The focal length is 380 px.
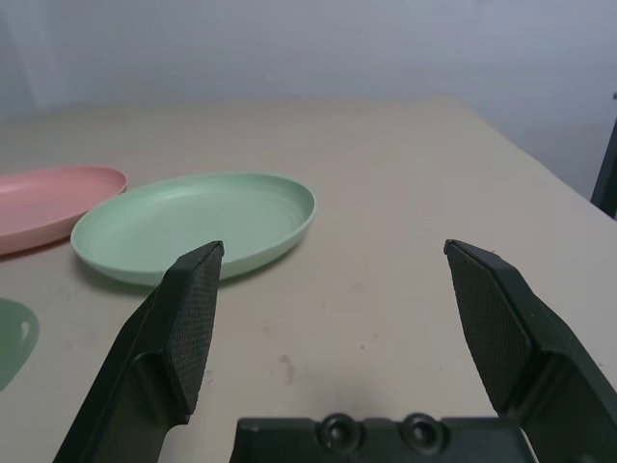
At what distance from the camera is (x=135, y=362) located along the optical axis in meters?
0.076

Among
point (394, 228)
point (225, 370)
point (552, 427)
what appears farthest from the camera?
point (394, 228)

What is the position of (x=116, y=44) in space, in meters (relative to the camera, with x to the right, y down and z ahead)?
(-0.446, -0.445, 0.894)

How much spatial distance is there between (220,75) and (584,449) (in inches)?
38.70

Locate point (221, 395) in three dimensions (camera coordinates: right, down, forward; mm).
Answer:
(-41, 83, 190)

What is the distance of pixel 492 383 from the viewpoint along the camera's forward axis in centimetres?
9.4

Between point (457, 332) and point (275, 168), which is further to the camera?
point (275, 168)

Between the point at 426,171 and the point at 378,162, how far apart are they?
0.065 meters

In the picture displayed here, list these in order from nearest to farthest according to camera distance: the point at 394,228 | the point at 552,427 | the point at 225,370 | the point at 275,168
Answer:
the point at 552,427 → the point at 225,370 → the point at 394,228 → the point at 275,168

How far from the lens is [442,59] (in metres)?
0.881

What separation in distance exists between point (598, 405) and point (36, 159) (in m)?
0.672

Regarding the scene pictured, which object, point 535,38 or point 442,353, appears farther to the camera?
point 535,38

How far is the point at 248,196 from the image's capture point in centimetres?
39.7

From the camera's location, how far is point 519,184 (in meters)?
0.411

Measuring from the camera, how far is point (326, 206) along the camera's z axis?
38.0cm

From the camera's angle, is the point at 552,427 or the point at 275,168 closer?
the point at 552,427

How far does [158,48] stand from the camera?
0.896m

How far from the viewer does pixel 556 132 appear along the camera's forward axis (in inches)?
37.01

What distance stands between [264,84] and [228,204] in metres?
0.639

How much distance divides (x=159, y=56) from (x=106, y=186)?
0.610m

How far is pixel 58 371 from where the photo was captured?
0.668 feet

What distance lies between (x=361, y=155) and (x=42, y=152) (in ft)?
1.598

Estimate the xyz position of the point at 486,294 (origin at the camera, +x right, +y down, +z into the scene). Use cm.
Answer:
(4.8, 1.7, 10.0)
